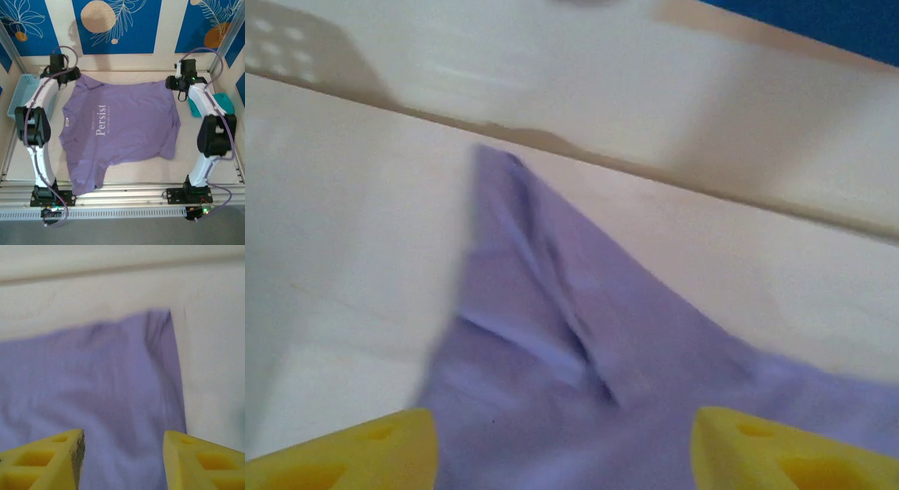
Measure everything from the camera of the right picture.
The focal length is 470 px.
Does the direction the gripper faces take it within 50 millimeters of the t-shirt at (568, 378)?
nope
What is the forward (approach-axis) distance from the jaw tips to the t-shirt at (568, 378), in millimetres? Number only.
135
